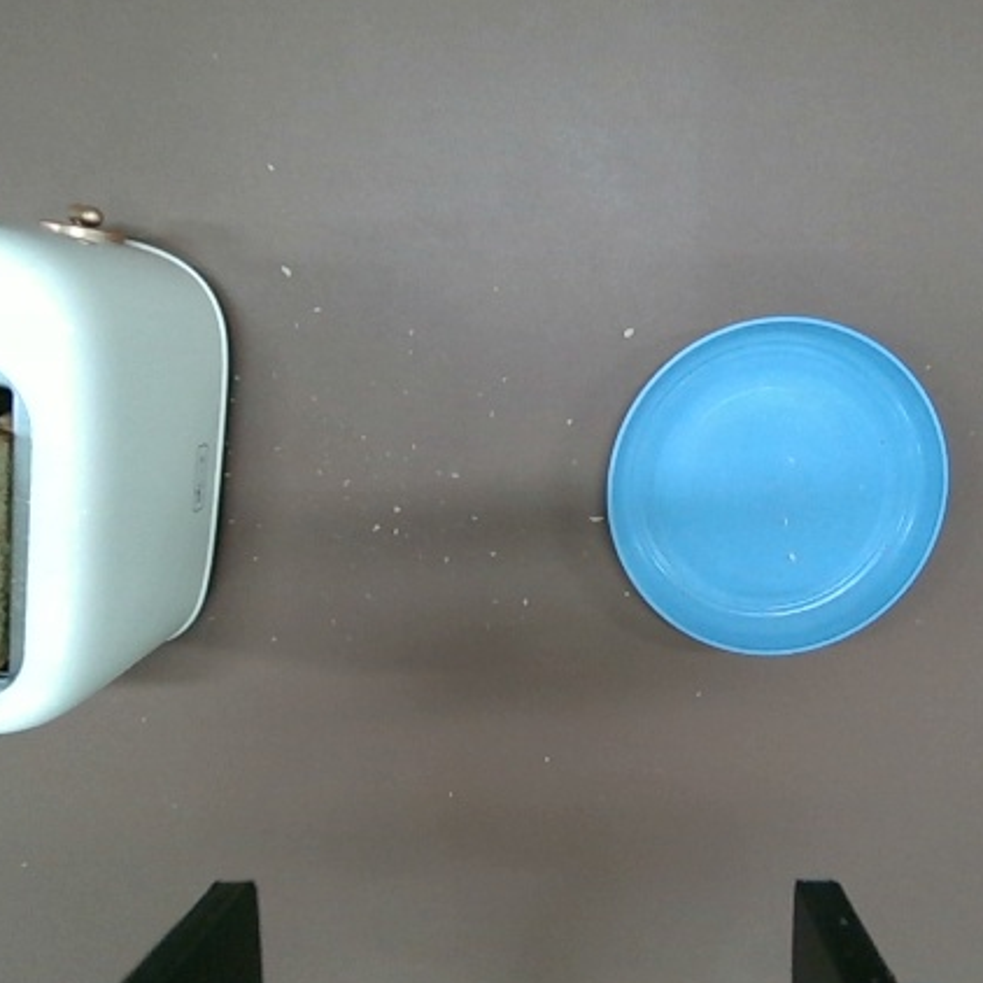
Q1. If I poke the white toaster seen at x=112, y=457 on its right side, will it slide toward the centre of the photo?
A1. no

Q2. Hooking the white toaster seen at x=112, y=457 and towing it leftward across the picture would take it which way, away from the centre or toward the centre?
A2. away from the centre

